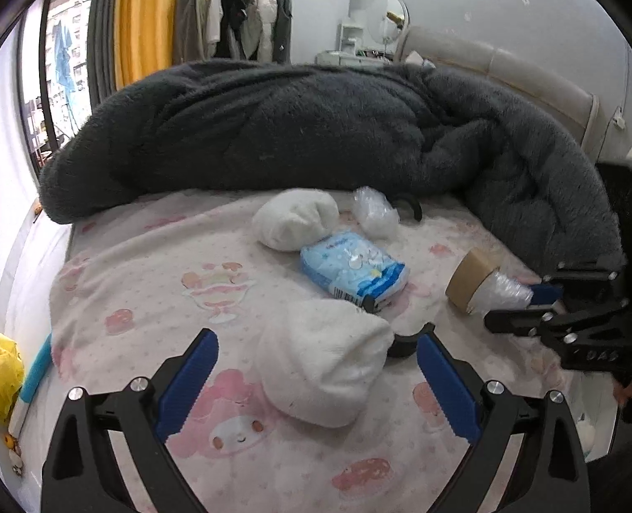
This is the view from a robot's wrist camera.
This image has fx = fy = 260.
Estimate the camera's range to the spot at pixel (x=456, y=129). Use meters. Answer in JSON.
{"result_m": 0.284}
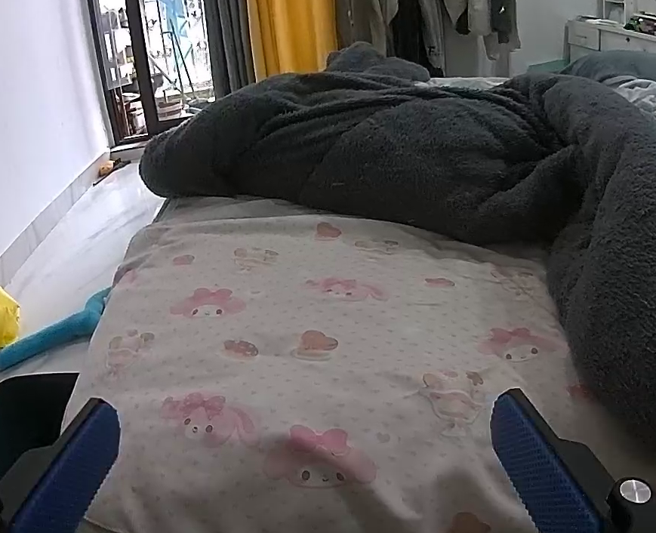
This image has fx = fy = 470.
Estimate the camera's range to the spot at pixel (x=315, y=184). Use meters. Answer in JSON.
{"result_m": 0.609}
